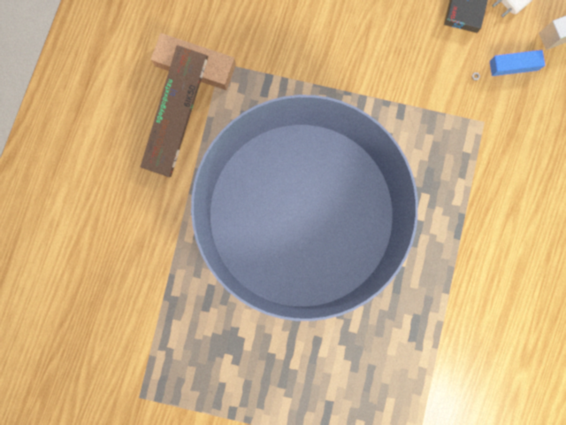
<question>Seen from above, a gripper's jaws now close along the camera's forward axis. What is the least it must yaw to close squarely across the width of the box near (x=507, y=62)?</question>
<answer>7 degrees</answer>
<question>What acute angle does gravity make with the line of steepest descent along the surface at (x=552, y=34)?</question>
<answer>0 degrees</answer>
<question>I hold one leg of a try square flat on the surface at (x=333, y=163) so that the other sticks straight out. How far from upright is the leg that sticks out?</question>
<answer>0 degrees</answer>
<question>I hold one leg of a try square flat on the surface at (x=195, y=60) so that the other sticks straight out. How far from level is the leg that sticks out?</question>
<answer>79 degrees</answer>
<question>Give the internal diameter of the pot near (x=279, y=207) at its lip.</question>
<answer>0.252 m</answer>
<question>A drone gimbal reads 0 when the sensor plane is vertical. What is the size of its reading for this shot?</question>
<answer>85 degrees</answer>
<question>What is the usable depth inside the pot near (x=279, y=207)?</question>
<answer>0.125 m</answer>
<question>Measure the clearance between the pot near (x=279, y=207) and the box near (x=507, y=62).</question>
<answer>0.202 m</answer>
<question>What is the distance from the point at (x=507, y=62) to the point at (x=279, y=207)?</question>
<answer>0.367 m</answer>
